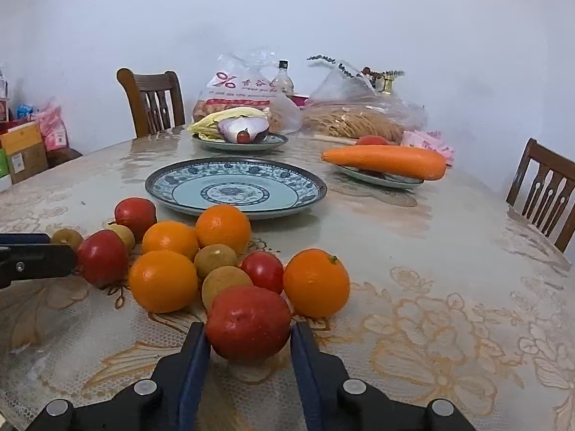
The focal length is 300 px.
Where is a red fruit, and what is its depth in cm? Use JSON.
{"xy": [247, 327], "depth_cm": 10.5}
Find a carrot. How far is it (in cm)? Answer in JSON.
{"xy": [417, 163], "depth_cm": 34.9}
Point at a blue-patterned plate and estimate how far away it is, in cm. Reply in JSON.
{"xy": [266, 189], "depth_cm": 30.5}
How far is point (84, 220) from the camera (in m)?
0.24
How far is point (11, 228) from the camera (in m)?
0.22
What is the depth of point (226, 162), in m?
0.35
